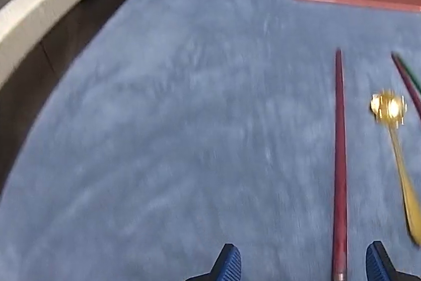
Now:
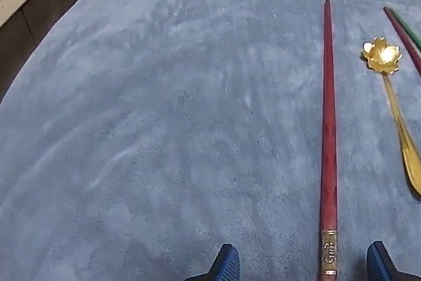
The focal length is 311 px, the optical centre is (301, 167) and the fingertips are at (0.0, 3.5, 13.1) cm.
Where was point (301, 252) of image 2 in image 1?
out of view
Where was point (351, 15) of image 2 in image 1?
[361, 64]
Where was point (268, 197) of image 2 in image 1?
[288, 246]
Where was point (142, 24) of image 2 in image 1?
[164, 71]
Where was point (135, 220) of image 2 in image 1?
[170, 264]
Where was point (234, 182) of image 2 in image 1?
[258, 233]
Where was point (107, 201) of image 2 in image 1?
[144, 247]
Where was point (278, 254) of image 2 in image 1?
out of view
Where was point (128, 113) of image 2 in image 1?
[157, 163]
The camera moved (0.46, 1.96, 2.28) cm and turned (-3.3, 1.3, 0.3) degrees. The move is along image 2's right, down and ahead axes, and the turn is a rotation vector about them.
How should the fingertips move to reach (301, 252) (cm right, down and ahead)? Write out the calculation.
In image 1: out of view, so can't triangulate
Depth ~ 13.3 cm
Right of the camera = (x - centre x) * depth / focal length = (301 - 301) * 13.3 / 311 = 0.0 cm
Down from the camera = (y - centre y) * depth / focal length = (252 - 167) * 13.3 / 311 = 3.6 cm
From the fingertips = (right, down, depth) - fingertips = (0.0, 3.6, 13.3) - (0.0, 3.5, 13.1) = (0.0, 0.1, 0.2) cm
Would the fingertips close on that exact spot? yes
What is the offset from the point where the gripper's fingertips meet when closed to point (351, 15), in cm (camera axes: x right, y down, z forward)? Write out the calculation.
In image 1: (361, 64)
Lens distortion: too large to triangulate
Depth ~ 23.6 cm
Right of the camera ~ 4.2 cm
Down from the camera ~ -12.7 cm
From the fingertips = (right, down, depth) - fingertips = (4.2, -12.7, 23.6) - (0.0, 3.5, 13.1) = (4.2, -16.2, 10.5) cm
Would the fingertips close on that exact spot? no
